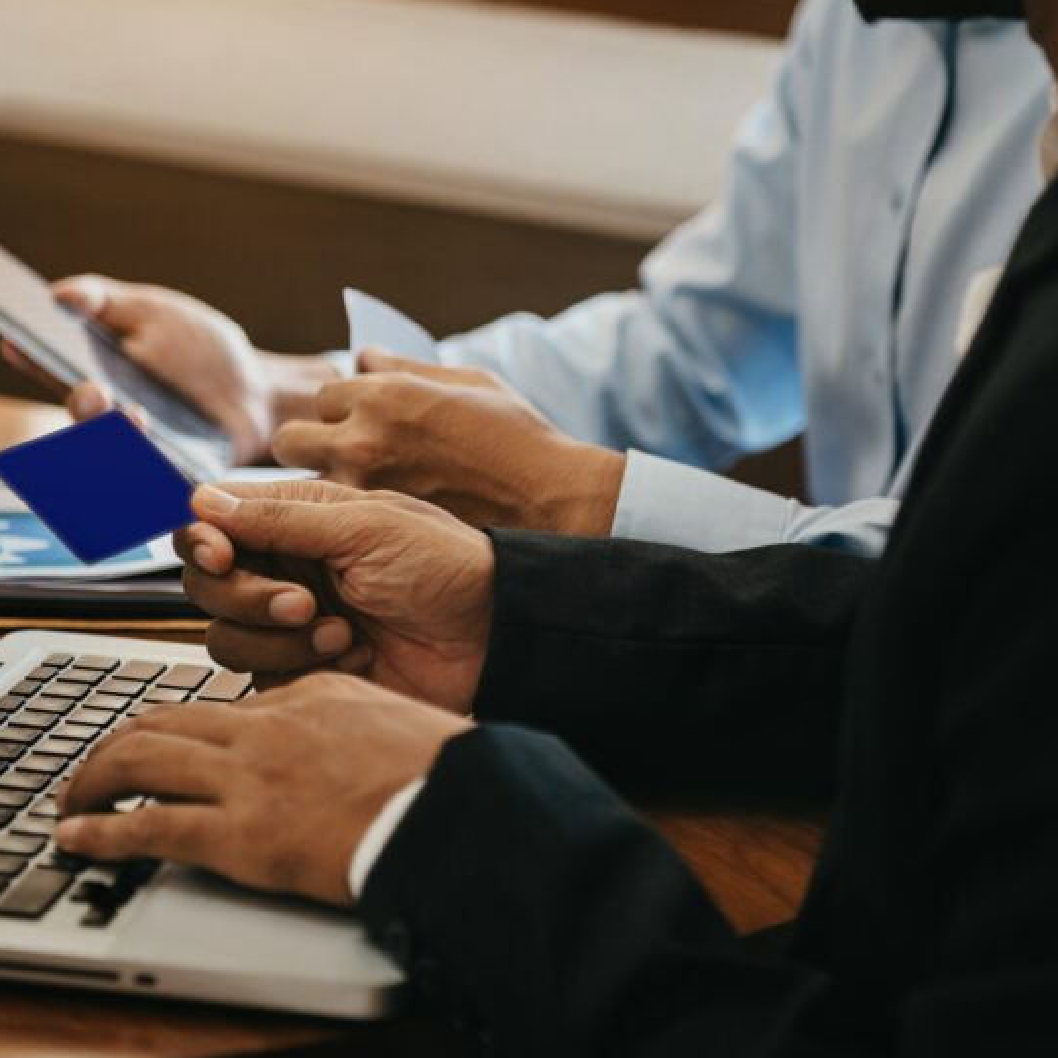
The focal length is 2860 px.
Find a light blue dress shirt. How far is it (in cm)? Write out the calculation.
Location: (801, 288)
Edges: (618, 535), (1013, 28)
Apparent span = √((1013 - 618)² + (535 - 28)²) = 643 px
Actual span ≈ 40.8 cm
Distance = focal length × actual span / apparent span = 2860 × 40.8 / 643 = 181.5 cm
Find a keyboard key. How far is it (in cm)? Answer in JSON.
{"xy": [34, 893], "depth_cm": 101.7}
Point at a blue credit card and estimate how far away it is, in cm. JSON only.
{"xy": [99, 486], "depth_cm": 117.5}
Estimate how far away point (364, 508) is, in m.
1.222
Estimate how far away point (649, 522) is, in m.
1.349
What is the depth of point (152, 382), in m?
1.632
